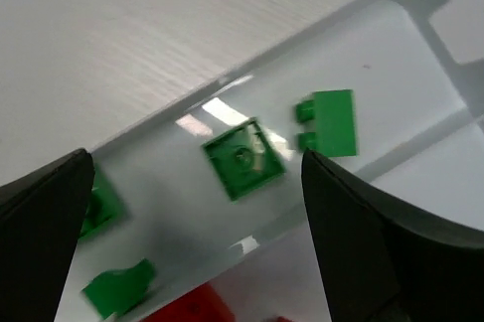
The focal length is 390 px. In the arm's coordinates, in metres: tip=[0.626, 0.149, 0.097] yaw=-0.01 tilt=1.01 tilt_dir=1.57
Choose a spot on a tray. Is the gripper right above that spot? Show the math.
Tray: at (441, 124)
Going straight down, the gripper lands at: (203, 160)
Offset right in the picture ≈ 0.132 m
Offset up in the picture ≈ 0.020 m
Picture right, in the arm's axes = (cos(yaw), sin(yaw)) = (cos(-0.01), sin(-0.01)) = (1.000, -0.010)
Picture up, in the arm's axes = (-sin(yaw), cos(yaw)) = (0.010, 1.000)
Move = offset right × picture right + offset up × picture up = 0.132 × (1.000, -0.010) + 0.020 × (0.010, 1.000) = (0.132, 0.019) m
New position = tip + move = (0.626, 0.149) + (0.132, 0.019) = (0.758, 0.168) m
Distance to move = √(0.132² + 0.019²) = 0.133 m
Lined up (within 0.02 m)? 0.133 ≥ 0.02, so no
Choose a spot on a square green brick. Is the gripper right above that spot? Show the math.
Square green brick: at (242, 156)
Going straight down, the gripper lands at: (203, 160)
Offset right in the picture ≈ 0.020 m
Offset up in the picture ≈ 0.002 m
Picture right, in the arm's axes = (cos(yaw), sin(yaw)) = (cos(-0.01), sin(-0.01)) = (1.000, -0.010)
Picture up, in the arm's axes = (-sin(yaw), cos(yaw)) = (0.010, 1.000)
Move = offset right × picture right + offset up × picture up = 0.020 × (1.000, -0.010) + 0.002 × (0.010, 1.000) = (0.020, 0.002) m
New position = tip + move = (0.626, 0.149) + (0.020, 0.002) = (0.646, 0.151) m
Distance to move = √(0.020² + 0.002²) = 0.02010 m
Lined up (within 0.02 m)? 0.02010 ≥ 0.02, so no
